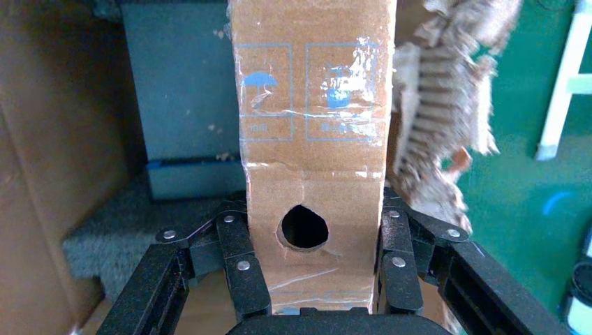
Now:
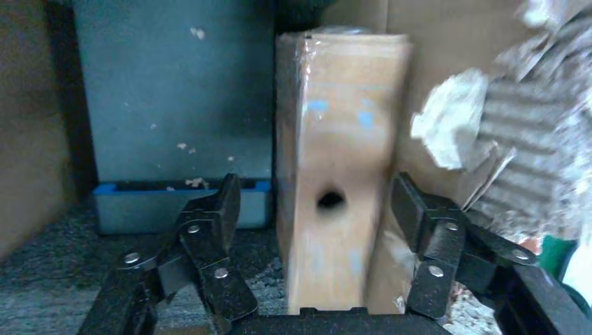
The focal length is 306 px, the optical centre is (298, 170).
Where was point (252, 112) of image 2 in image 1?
hidden
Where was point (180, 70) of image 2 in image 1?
[206, 65]
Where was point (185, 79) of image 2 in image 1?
[210, 72]
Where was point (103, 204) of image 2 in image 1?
[153, 177]
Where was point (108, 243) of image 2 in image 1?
[159, 208]
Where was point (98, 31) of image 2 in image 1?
[142, 40]
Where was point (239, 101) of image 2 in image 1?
hidden
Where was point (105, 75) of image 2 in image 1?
[149, 73]
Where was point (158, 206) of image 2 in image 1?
[195, 176]
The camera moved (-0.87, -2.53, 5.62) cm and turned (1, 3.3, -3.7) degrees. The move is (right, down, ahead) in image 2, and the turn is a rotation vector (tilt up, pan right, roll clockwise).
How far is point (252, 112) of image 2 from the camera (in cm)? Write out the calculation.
Same point in image 1: hidden, so can't triangulate
Depth by eye ≈ 24.3 cm
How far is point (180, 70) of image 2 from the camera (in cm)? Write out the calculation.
Same point in image 1: (206, 65)
Lens distortion: small
Without the rotation = (206, 65) rotated by (-1, -3.3, 3.7) degrees = (194, 63)
Shift in x = 194 − 180 = 14 px
Pixels from centre = 194 − 298 = -104 px
Depth = (focal length × move right − pixels from centre × move ahead) ÷ shift = (306 × (-0.87) − (-104) × 5.62) ÷ 14 = (-266.22 − (-584.48)) ÷ 14 = 318.26 ÷ 14 = 22.7 cm
